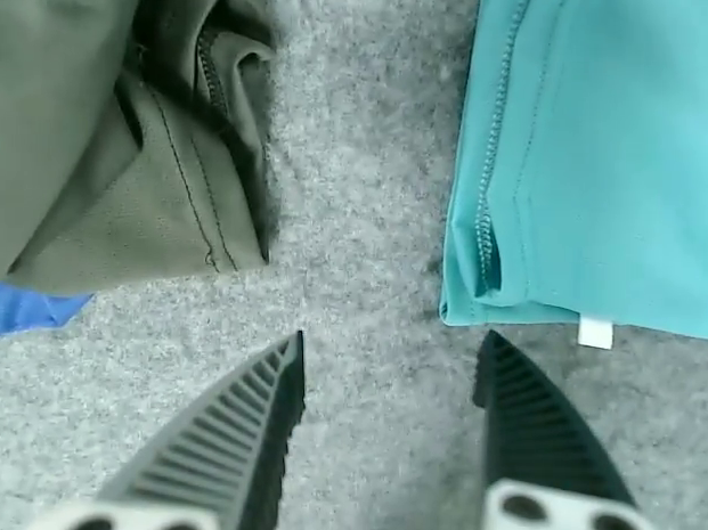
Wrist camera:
**Which of the two, the small white tag seen at [594, 332] or the blue garment seen at [27, 308], is further from the camera?**
The small white tag

**the depth at the olive garment seen at [90, 136]?**
Around 12.8cm

**Report the depth value at point [157, 400].**
Around 20.6cm

